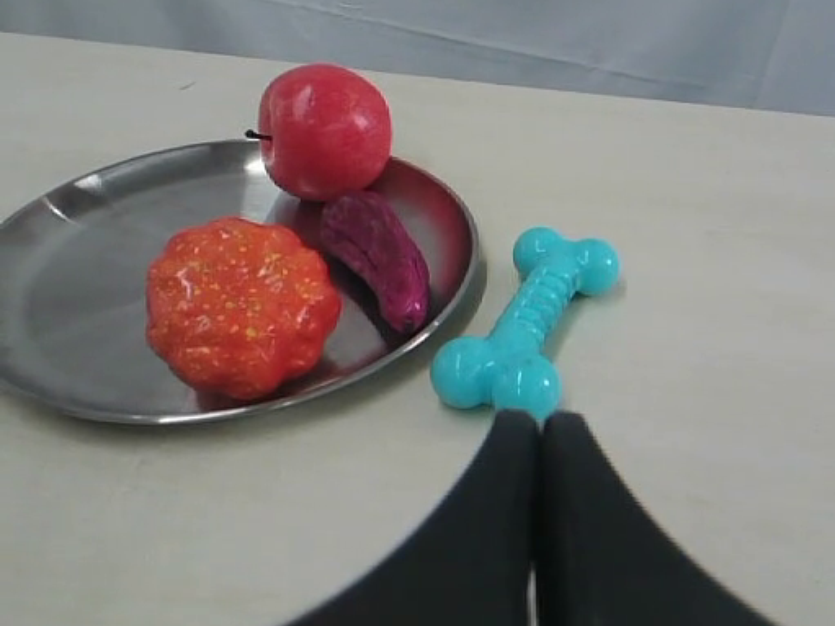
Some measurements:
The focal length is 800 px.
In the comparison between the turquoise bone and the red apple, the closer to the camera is the turquoise bone.
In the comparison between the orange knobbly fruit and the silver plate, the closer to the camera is the orange knobbly fruit.
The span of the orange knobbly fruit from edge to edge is 8.0 cm.
